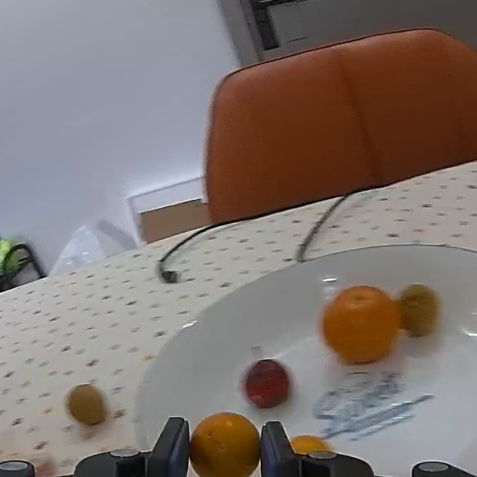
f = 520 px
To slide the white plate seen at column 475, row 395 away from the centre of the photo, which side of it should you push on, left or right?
left
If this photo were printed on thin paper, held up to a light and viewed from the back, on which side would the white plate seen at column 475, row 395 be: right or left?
left
